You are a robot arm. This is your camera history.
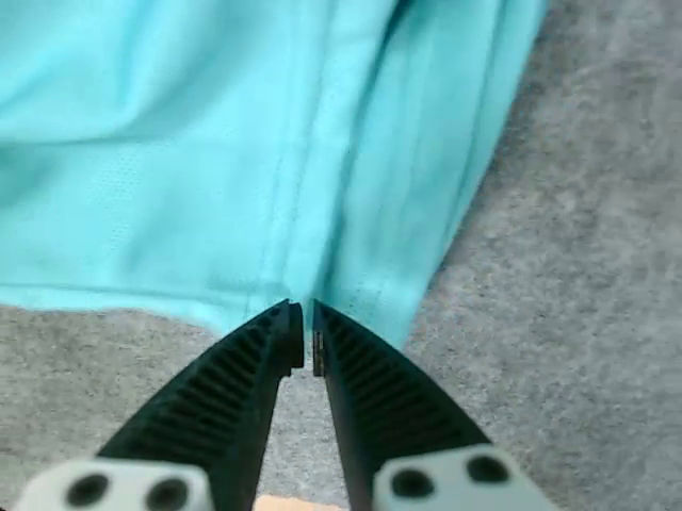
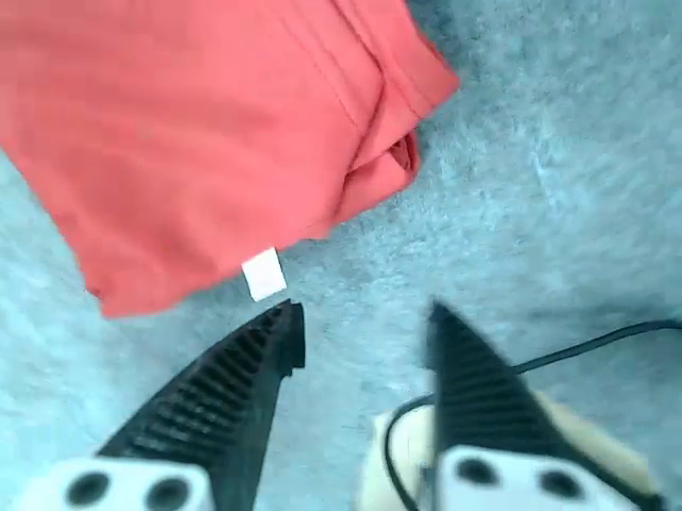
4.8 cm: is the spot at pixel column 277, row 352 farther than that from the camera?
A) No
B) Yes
B

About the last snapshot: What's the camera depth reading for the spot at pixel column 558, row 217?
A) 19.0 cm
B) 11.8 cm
A

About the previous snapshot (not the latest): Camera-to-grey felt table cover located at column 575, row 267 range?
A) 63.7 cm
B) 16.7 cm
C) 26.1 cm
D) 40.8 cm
B

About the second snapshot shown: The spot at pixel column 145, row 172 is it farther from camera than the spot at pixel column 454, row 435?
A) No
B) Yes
B

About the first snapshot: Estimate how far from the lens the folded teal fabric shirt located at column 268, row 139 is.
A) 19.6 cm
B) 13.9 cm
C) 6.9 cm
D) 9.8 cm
B

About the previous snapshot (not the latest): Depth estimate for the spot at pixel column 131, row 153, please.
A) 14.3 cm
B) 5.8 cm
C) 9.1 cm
A

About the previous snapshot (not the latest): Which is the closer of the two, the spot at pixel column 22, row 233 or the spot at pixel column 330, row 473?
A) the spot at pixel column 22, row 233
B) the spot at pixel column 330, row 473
A

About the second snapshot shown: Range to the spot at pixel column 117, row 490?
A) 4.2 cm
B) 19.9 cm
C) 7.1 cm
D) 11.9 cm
C

